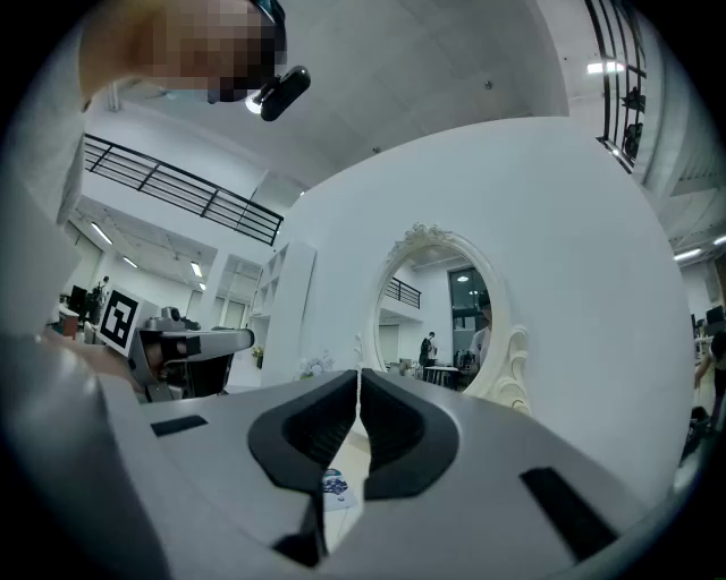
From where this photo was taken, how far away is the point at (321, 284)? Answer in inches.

About 45.3 in

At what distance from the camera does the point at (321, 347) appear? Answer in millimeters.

About 934 mm

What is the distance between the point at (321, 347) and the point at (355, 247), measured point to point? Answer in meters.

About 0.611 m

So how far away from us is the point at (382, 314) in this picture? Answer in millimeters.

About 726 mm

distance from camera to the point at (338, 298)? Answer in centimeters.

About 95.0 cm

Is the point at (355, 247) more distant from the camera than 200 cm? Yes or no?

No

